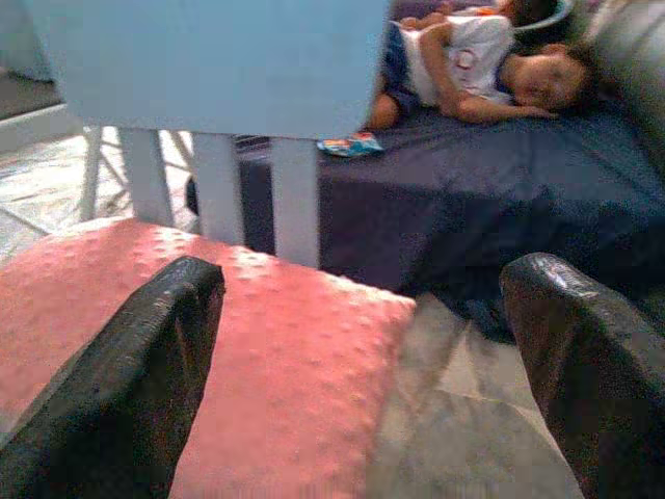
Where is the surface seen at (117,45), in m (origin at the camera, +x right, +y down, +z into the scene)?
(-0.194, -0.182, 0.378)

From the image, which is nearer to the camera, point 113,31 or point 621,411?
point 621,411

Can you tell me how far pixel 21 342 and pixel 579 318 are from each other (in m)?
0.393

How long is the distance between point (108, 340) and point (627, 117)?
1.079 m

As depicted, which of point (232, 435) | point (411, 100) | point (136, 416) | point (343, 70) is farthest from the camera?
point (411, 100)

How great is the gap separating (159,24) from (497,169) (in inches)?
24.05

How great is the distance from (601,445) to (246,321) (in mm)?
304

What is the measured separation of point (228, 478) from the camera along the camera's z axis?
0.258 metres

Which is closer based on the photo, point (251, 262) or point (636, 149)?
point (251, 262)

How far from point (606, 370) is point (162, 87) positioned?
0.416 metres

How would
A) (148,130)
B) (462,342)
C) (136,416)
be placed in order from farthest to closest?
(462,342)
(148,130)
(136,416)

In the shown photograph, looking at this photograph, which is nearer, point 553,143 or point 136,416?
point 136,416

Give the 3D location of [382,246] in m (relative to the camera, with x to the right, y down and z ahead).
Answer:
(0.095, 0.000, 0.803)

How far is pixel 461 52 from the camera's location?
92.6 cm

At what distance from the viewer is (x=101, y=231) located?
1.424ft

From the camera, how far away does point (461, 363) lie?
0.739 metres

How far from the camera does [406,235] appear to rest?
783 mm

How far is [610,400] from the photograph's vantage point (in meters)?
0.065

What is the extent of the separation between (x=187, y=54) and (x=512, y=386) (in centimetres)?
67.7

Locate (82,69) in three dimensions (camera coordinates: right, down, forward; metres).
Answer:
(-0.240, -0.170, 0.401)

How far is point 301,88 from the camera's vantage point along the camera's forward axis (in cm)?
35.9

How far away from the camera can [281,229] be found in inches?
17.78

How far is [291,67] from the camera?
0.350 m
